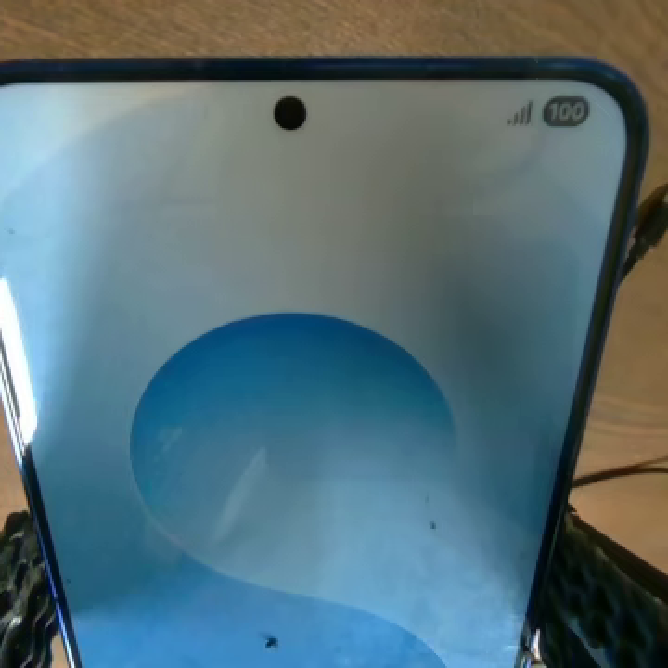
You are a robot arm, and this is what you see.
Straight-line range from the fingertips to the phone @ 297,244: 0.05 metres.
